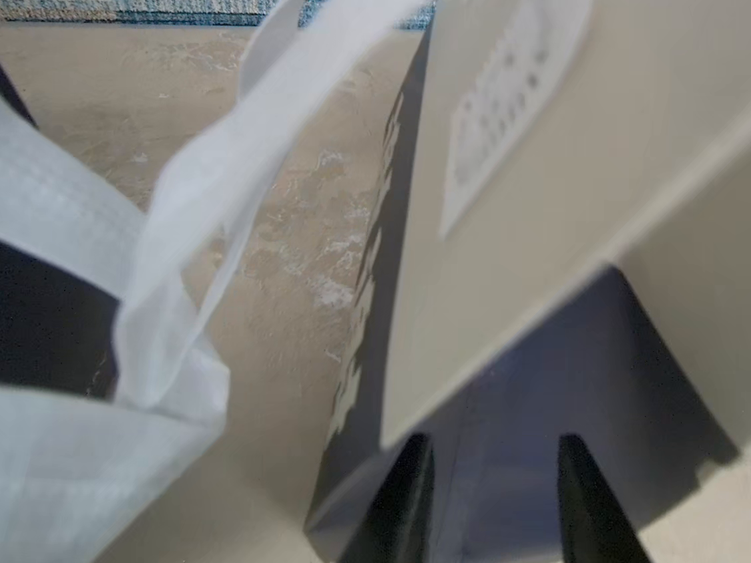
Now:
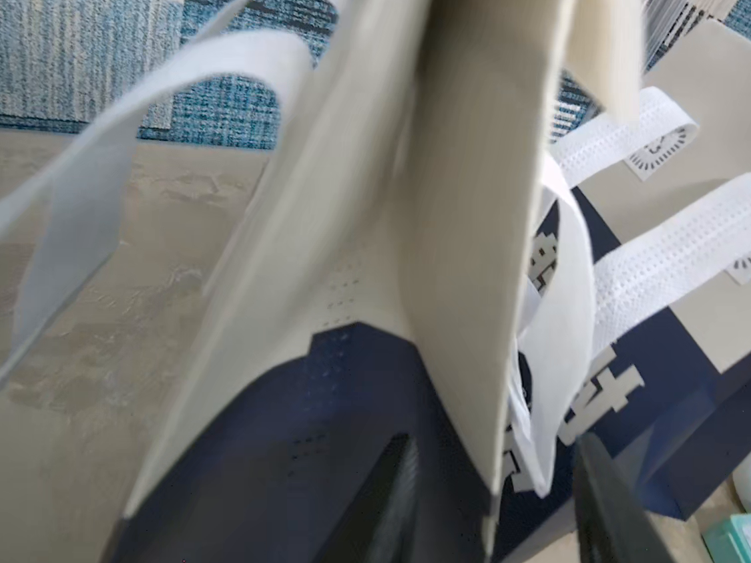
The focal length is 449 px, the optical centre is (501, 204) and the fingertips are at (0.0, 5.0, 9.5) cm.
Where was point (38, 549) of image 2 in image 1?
[257, 384]
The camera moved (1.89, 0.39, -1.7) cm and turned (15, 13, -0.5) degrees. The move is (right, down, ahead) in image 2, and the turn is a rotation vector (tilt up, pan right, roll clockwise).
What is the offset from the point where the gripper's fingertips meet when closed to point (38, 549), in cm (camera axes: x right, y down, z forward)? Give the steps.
Match in image 1: (257, 384)
Lens distortion: small
Corrected for the turn = (257, 384) rotated by (-15, -13, 0.5) degrees = (35, 594)
Parallax in y = 594 − 549 = 45 px
Pixels from centre = 594 − 204 = 390 px
Depth = (focal length × move down − pixels from centre × move ahead) / parallax = (449 × 0.39 − 390 × (-1.7)) / 45 = (175.11 − (-663)) / 45 = 838.11 / 45 = 18.6 cm
Right of the camera ≈ -19.2 cm
Down from the camera ≈ 13.5 cm
From the fingertips = (right, down, depth) − fingertips = (-19.2, 13.5, 18.6) − (0.0, 5.0, 9.5) = (-19.2, 8.5, 9.1) cm
Between the fingers? no
